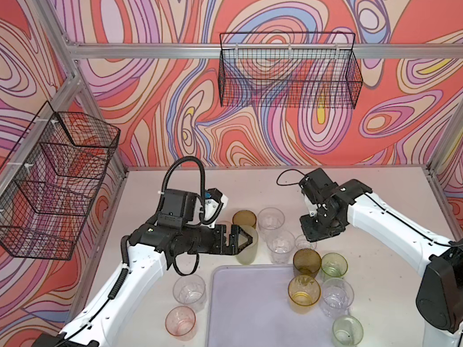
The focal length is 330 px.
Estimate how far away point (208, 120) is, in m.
1.110
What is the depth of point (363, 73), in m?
0.991
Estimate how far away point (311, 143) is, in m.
1.199
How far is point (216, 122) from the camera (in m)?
1.116
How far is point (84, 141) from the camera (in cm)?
100.4
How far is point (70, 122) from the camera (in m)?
0.952
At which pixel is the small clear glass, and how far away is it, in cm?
(316, 330), 85.9 cm
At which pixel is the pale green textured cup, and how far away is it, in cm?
(347, 330), 84.7 cm
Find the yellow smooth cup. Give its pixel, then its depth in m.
(303, 291), 0.916 m
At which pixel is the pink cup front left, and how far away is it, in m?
(180, 321), 0.860 m
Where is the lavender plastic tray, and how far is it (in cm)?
(252, 319), 87.0 cm
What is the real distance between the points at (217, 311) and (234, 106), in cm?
64.3
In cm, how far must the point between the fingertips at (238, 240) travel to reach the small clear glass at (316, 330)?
32.3
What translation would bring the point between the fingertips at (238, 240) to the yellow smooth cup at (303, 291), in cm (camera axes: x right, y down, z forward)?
17.5, 15.9, 11.3
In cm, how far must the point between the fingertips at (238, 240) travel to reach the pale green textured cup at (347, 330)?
37.2
